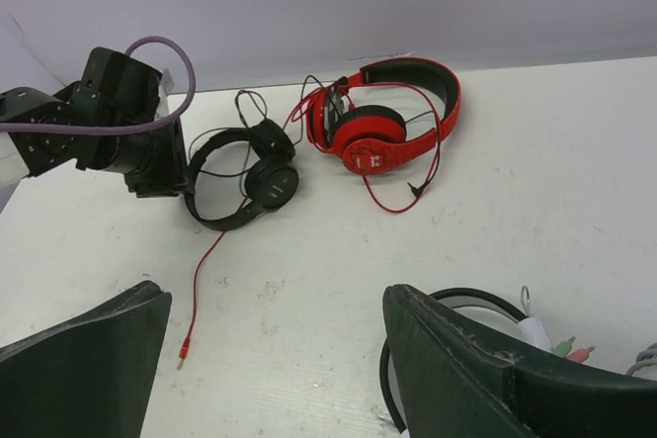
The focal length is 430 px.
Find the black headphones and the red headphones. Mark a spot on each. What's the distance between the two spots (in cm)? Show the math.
Black headphones: at (272, 178), depth ~ 53.6 cm
Red headphones: at (360, 133), depth ~ 49.5 cm
Offset in the image plane ~ 11.2 cm
Depth offset = 53.6 - 49.5 = 4.1 cm
Straight-line distance = sqrt(offset in the image plane**2 + depth offset**2) = sqrt(11.2**2 + 4.1**2) = 11.9 cm
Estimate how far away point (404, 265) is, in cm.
47.8
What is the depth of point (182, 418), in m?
0.48
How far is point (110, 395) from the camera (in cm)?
10.0
